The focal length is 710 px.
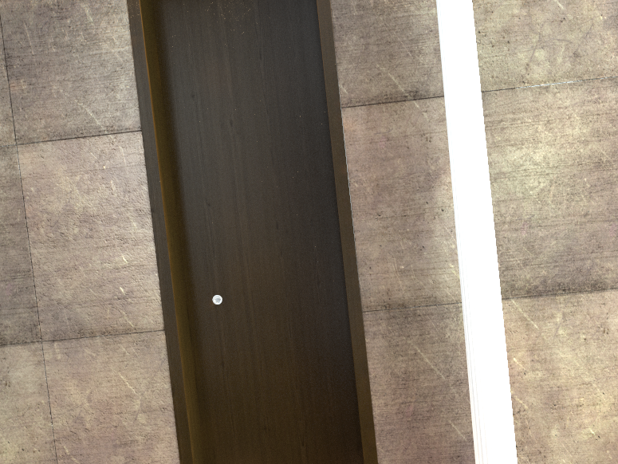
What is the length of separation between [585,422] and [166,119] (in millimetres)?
2606

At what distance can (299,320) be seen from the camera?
12.3 ft

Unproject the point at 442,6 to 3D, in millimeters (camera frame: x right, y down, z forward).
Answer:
(585, -990, 3112)

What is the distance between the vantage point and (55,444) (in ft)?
11.9

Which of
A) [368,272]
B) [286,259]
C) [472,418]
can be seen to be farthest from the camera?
[286,259]

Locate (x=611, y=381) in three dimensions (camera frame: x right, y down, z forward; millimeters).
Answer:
(1465, 725, 3448)

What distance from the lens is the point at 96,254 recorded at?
3.54 metres

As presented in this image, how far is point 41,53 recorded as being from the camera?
3489mm

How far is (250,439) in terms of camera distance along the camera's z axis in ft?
12.5

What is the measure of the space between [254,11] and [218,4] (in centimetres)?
19

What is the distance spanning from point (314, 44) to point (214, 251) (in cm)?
120

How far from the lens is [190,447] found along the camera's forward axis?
11.7ft

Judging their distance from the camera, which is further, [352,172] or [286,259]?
[286,259]

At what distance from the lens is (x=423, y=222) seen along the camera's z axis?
3.45 m

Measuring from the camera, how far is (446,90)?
3.15m

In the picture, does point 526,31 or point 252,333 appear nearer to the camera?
point 526,31

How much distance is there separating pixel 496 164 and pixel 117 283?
1957 mm

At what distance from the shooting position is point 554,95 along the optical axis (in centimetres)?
337

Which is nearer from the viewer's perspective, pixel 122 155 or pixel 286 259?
pixel 122 155

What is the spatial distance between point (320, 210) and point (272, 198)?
26cm

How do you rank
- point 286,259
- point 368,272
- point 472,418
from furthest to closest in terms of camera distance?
point 286,259
point 368,272
point 472,418

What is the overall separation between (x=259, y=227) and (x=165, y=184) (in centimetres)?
54

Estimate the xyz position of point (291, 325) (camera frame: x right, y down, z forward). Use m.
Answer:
(-0.09, 0.50, 3.75)
